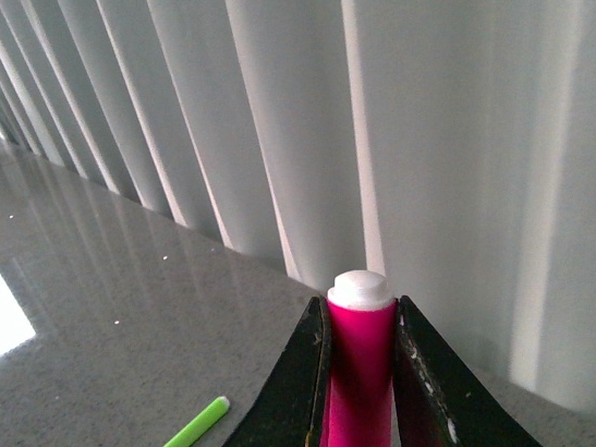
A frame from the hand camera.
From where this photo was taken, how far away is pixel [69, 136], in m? 1.004 meters
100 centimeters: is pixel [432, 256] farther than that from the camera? no
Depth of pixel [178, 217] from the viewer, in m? 0.801 meters
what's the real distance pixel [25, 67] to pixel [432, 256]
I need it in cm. 102.9 centimeters
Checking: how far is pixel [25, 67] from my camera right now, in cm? 99.9 centimeters
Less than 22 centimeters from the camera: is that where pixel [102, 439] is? no
